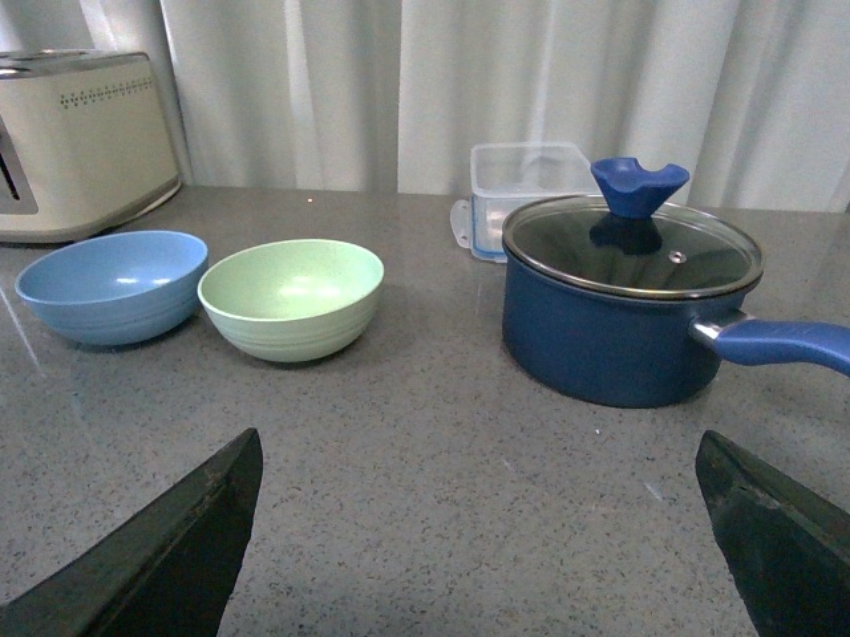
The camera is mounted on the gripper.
The lateral offset of the dark navy pot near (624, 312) from the gripper fingertips is 4.2 inches to the right.
The remaining forward travel before the fingers are even with the dark navy pot is 7.5 inches.
The side offset from the fingertips to the green bowl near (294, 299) works out to 4.7 inches to the left.
